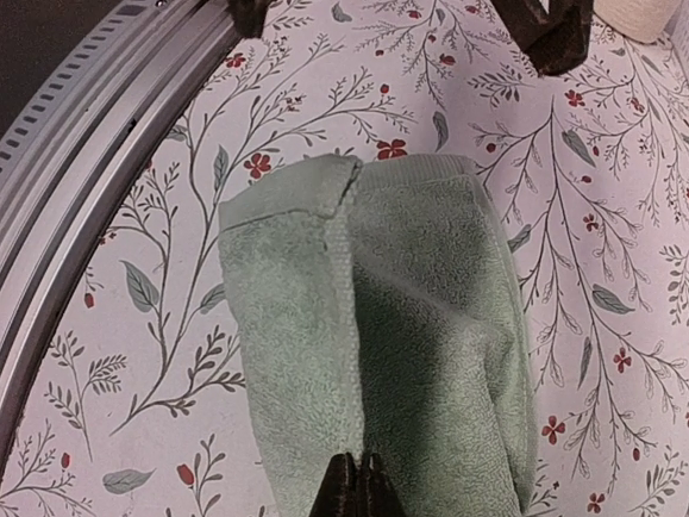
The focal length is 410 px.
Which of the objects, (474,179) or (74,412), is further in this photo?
(474,179)

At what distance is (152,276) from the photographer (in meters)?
0.196

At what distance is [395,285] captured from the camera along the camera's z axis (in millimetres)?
190

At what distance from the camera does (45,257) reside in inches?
7.66

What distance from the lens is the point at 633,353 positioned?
19.4 centimetres

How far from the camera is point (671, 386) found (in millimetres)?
187

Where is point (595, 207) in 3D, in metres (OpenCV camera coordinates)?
(0.162, -0.033, 0.227)

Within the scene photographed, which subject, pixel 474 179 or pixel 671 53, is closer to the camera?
pixel 474 179

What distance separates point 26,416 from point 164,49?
26.0cm

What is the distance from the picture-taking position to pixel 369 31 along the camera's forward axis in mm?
269

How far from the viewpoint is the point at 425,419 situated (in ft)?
0.524

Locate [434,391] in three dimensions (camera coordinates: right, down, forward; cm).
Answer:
(3.7, 5.5, 16.0)

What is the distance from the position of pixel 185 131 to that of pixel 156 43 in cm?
10.0

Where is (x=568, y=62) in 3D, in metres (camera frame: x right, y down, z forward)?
(0.054, -0.048, 0.080)

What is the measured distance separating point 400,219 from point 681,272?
20.8cm

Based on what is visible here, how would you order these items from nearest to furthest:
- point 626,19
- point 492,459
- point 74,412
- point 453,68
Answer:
point 492,459
point 74,412
point 453,68
point 626,19

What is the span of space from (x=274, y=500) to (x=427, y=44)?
303 mm

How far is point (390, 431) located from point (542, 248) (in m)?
0.132

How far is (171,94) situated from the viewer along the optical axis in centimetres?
23.8

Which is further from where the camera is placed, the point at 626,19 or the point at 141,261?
the point at 626,19

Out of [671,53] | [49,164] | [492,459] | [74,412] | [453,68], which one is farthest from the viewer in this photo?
[671,53]

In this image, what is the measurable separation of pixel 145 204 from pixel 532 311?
221 mm

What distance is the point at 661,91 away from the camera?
0.282 m
